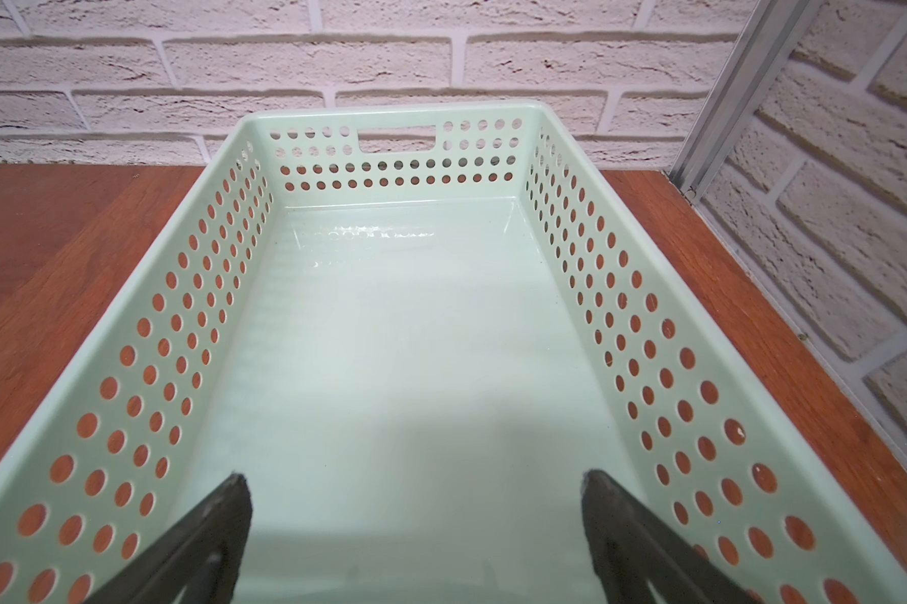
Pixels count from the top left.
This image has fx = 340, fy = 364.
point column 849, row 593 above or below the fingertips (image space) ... Below
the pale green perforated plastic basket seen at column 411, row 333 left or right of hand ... Left
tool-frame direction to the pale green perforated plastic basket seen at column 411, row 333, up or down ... Down
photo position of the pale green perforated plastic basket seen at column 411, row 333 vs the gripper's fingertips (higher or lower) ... Higher
